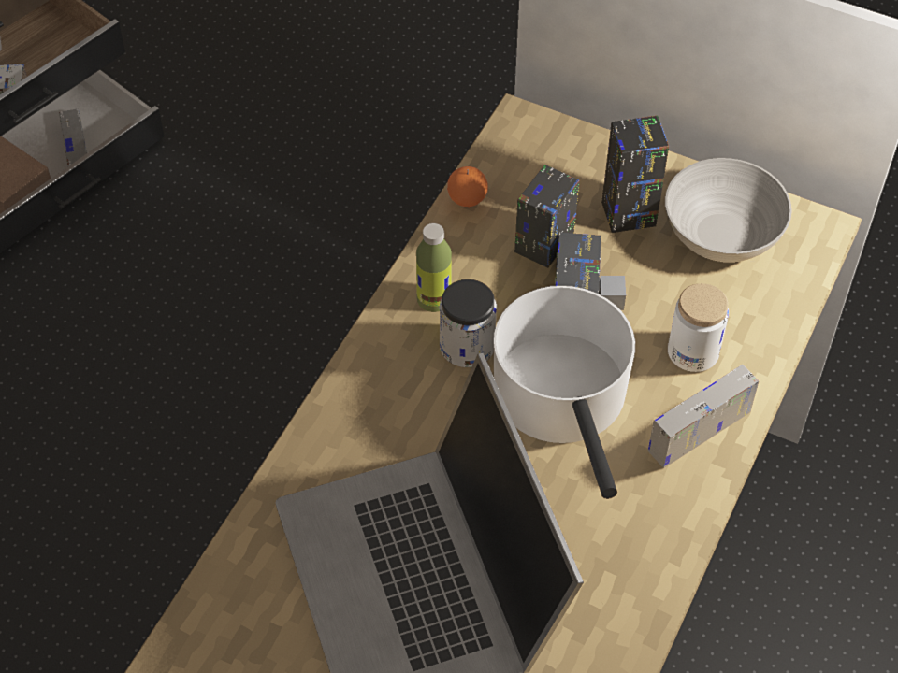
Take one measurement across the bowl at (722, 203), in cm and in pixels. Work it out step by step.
Actual span ≈ 18.2 cm
Edges: (686, 167), (768, 248)
Span in pixels = √((768 - 686)² + (248 - 167)²) = 115 px
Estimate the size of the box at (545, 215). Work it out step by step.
Actual span ≈ 14.7 cm
Edges: (527, 257), (565, 174)
Span in pixels = √((565 - 527)² + (257 - 174)²) = 91 px
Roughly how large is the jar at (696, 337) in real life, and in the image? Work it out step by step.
Actual span ≈ 13.7 cm
Edges: (690, 371), (707, 284)
Span in pixels = √((707 - 690)² + (371 - 284)²) = 89 px
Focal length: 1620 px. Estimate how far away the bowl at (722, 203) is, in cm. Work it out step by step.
Depth = focal length · actual span / span in pixels = 1620 · 18.2 / 115 = 256.4 cm
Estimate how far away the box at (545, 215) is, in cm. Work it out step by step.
Depth = focal length · actual span / span in pixels = 1620 · 14.7 / 91 = 261.7 cm
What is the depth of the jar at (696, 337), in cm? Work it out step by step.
Depth = focal length · actual span / span in pixels = 1620 · 13.7 / 89 = 249.4 cm
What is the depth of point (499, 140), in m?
2.68
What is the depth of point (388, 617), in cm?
215.8
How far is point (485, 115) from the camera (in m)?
3.75
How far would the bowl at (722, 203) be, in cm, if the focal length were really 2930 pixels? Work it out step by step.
Depth = focal length · actual span / span in pixels = 2930 · 18.2 / 115 = 463.7 cm
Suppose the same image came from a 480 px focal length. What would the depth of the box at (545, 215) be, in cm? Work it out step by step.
Depth = focal length · actual span / span in pixels = 480 · 14.7 / 91 = 77.5 cm
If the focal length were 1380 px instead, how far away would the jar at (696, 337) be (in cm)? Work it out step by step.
Depth = focal length · actual span / span in pixels = 1380 · 13.7 / 89 = 212.4 cm
